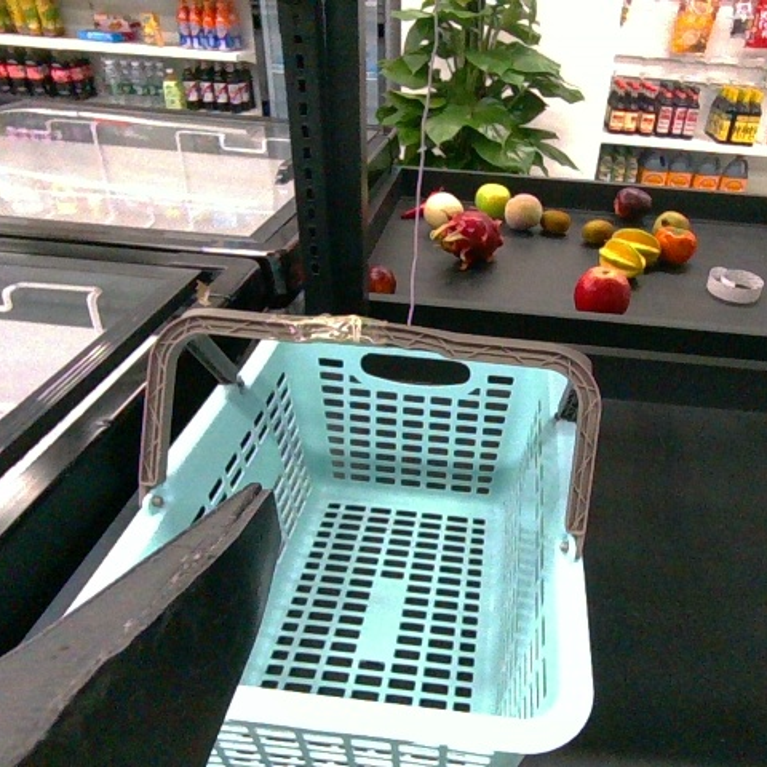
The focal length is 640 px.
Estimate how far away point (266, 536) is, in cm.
9.6
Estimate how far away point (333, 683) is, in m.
0.521
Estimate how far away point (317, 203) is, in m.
0.807
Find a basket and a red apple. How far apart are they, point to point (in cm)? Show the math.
Basket: pixel (425, 456), depth ≈ 67.7 cm
Red apple: pixel (603, 291), depth ≈ 107.2 cm
Difference in the image plane ≈ 35.8 cm
Depth difference = 107.2 − 67.7 = 39.5 cm
Distance = √(difference in the image plane² + depth difference²) = √(35.8² + 39.5²) = 53.3 cm
